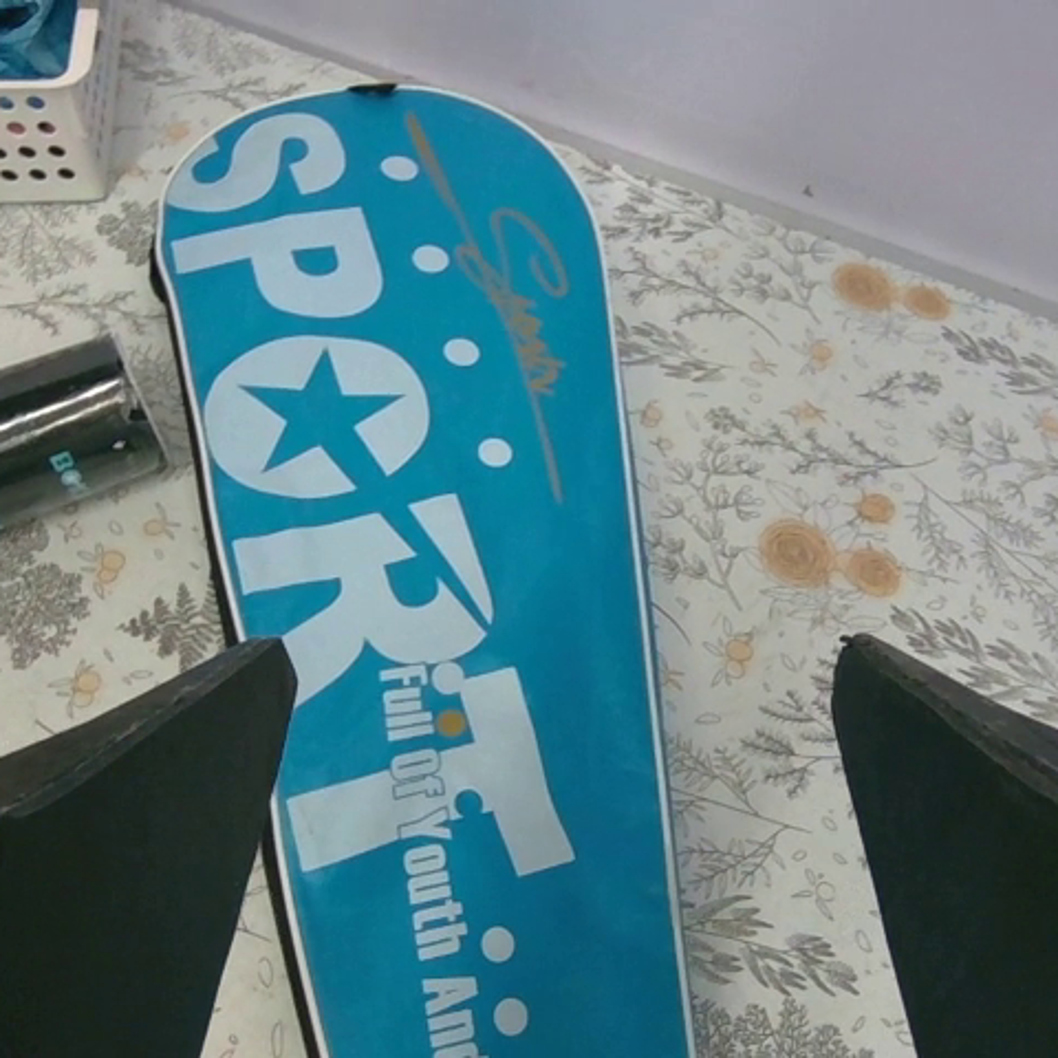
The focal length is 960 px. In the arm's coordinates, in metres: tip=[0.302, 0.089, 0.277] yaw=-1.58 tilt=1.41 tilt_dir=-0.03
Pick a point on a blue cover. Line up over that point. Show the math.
Blue cover: at (380, 265)
Where the gripper would land: (495, 913)
Error right in the picture ≈ -0.071 m
Error up in the picture ≈ 0.321 m
Picture right, in the arm's axes = (cos(yaw), sin(yaw)) = (cos(-1.58), sin(-1.58)) = (-0.009, -1.000)
Picture up, in the arm's axes = (-sin(yaw), cos(yaw)) = (1.000, -0.009)
Move = error right × picture right + error up × picture up = -0.071 × (-0.009, -1.000) + 0.321 × (1.000, -0.009) = (0.322, 0.068) m
Target = tip + move = (0.302, 0.089) + (0.322, 0.068) = (0.624, 0.157) m
Distance to move = √(0.322² + 0.068²) = 0.329 m
Already lined up (within 0.02 m)? 0.329 ≥ 0.02, so no
